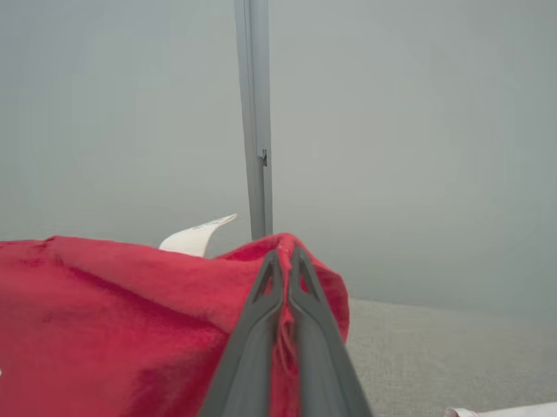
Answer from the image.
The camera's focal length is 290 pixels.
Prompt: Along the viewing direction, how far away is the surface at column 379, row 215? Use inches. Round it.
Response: The z-distance from the camera to the surface at column 379, row 215 is 24 inches.

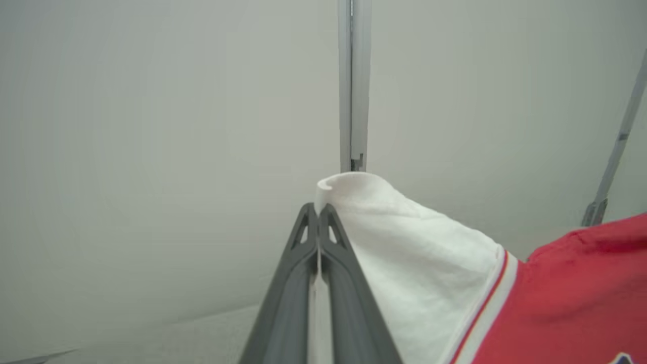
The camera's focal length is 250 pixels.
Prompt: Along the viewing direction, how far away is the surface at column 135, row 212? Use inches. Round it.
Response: The z-distance from the camera to the surface at column 135, row 212 is 21 inches.

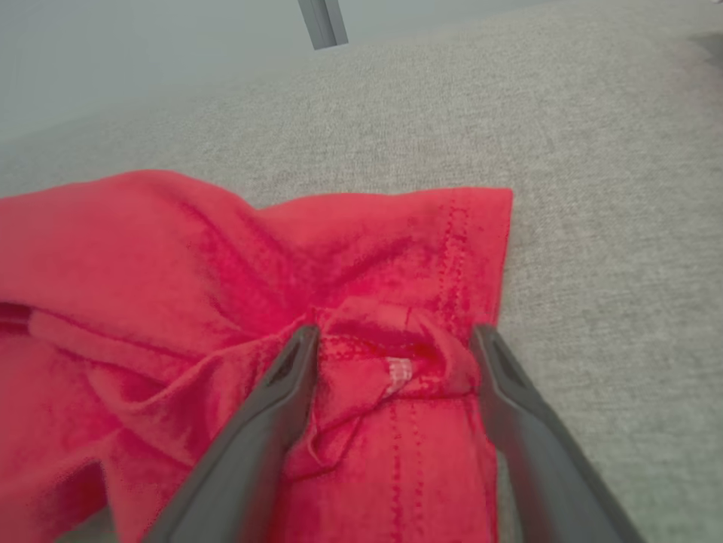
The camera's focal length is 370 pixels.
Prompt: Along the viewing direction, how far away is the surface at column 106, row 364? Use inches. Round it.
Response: The z-distance from the camera to the surface at column 106, row 364 is 4 inches.

